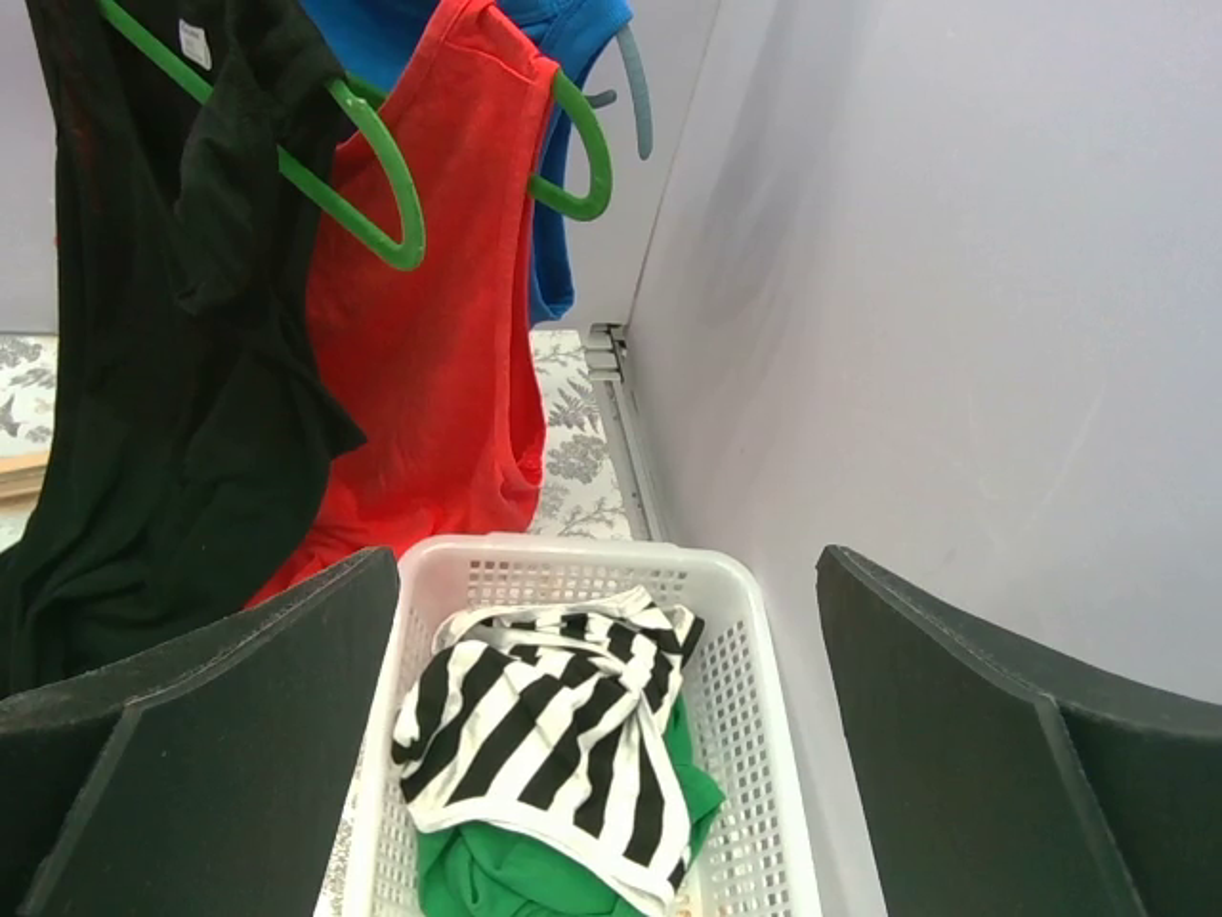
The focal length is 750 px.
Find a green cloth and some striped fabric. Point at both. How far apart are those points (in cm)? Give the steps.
Green cloth: pixel (482, 870), depth: about 46.4 cm
Striped fabric: pixel (531, 721), depth: about 49.0 cm
Offset in the image plane: about 8.9 cm
Depth offset = 49.0 - 46.4 = 2.6 cm
Distance = sqrt(offset in the image plane^2 + depth offset^2) = sqrt(8.9^2 + 2.6^2) = 9.3 cm
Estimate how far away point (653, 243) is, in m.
0.759
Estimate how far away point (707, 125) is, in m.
0.622
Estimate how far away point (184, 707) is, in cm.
7.6
